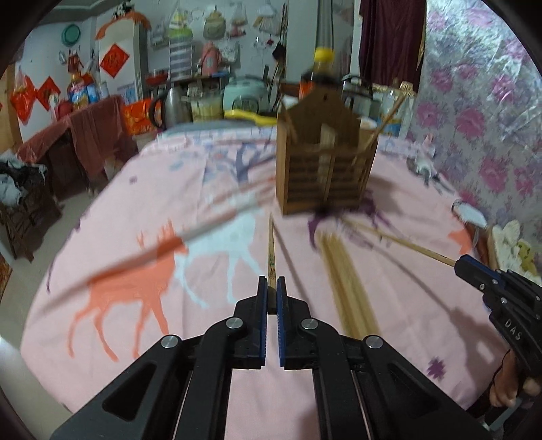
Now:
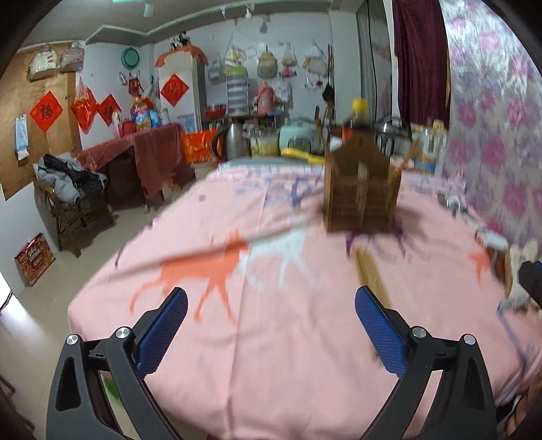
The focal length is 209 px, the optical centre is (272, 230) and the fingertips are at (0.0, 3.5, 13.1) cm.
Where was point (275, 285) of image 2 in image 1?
[222, 297]
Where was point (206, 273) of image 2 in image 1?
[139, 292]
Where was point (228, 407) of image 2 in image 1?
out of view
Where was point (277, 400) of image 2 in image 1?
out of view
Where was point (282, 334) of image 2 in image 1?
[241, 373]
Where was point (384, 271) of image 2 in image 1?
[359, 262]
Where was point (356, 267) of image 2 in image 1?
[325, 261]
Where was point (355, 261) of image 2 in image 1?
[322, 252]
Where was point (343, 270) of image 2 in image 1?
[308, 265]
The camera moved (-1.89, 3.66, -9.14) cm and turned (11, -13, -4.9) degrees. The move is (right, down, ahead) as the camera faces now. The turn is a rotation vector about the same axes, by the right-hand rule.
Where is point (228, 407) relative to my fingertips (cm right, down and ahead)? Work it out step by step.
In image 1: out of view, so can't triangulate
Depth by eye ≈ 15.0 cm
Right of the camera ≈ -4.4 cm
Down from the camera ≈ 17.8 cm
Offset = (right, down, depth) - fingertips = (-4.4, 17.8, 15.0) - (0.0, 3.5, 13.1) = (-4.4, 14.3, 1.9) cm
Between the fingers? no
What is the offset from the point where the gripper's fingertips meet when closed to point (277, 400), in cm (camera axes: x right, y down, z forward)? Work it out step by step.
In image 1: out of view, so can't triangulate
Depth by eye ≈ 15.8 cm
Right of the camera ≈ 0.6 cm
Down from the camera ≈ 17.2 cm
Offset = (right, down, depth) - fingertips = (0.6, 17.2, 15.8) - (0.0, 3.5, 13.1) = (0.6, 13.7, 2.7) cm
Between the fingers? no
